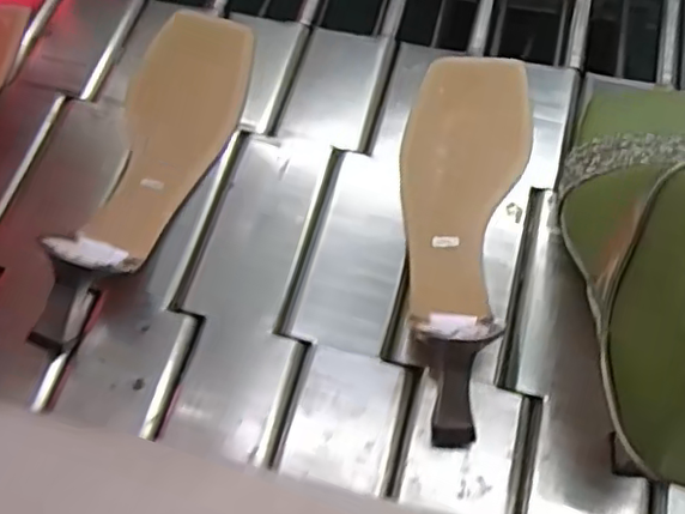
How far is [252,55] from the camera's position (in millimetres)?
494

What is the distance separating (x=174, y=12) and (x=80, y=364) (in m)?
0.260

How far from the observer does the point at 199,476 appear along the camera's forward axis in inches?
13.34

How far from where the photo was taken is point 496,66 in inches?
18.68

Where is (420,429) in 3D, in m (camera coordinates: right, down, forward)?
(0.042, 0.090, 0.393)

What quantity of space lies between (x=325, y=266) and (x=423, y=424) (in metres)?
0.105

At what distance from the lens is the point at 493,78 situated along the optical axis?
0.470 meters

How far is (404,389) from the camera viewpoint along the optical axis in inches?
15.85

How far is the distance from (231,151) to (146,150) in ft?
0.180

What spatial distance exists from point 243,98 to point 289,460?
23.4 centimetres

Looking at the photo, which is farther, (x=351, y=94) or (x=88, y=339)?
(x=351, y=94)

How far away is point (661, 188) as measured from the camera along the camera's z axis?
1.062 feet

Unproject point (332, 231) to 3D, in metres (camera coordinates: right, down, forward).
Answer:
(-0.006, -0.016, 0.438)

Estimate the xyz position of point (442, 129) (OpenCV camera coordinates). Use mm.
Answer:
(65, -83, 459)

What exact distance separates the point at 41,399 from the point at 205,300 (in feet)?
0.338

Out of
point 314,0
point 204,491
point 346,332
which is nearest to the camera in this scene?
point 204,491

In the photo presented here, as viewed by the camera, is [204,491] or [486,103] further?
[486,103]

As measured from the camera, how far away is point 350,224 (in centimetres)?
43.9

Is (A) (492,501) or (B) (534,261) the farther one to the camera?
(B) (534,261)

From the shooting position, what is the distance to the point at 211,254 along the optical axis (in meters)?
0.441

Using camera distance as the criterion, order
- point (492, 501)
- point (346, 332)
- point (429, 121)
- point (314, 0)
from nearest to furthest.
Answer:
point (492, 501)
point (346, 332)
point (429, 121)
point (314, 0)

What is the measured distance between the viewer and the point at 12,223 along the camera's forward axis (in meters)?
0.451

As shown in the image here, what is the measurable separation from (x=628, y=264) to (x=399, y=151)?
17.4cm
